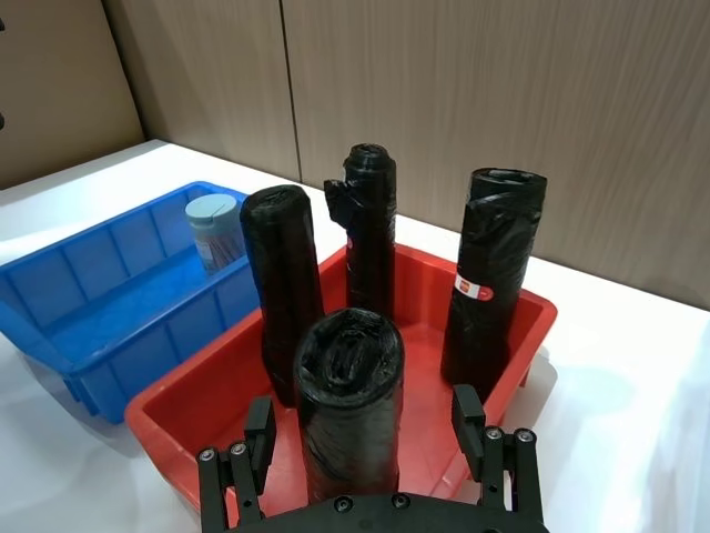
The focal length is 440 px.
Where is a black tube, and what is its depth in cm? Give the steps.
Position in the image: (350, 389)
Opposite edges: (297, 407), (401, 400)
Apparent size = √((401 - 297)² + (407 - 400)²) = 104 px
True size ≈ 3.6 cm
Depth = focal length × true size / apparent size = 440 × 3.6 / 104 = 15.2 cm
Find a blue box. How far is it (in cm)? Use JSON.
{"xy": [67, 300], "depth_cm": 41.8}
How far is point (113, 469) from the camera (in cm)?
29.5
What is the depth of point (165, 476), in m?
0.220
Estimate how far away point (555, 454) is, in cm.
29.5
